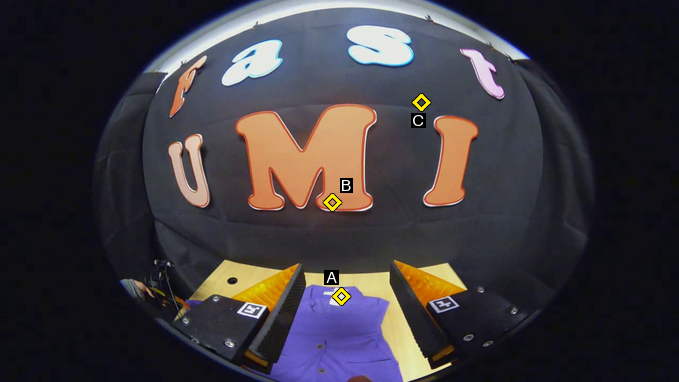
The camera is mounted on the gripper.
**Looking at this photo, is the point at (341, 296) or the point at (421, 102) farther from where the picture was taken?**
the point at (341, 296)

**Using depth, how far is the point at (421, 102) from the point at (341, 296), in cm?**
71.4 centimetres

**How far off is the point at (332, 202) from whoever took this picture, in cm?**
42.8 centimetres

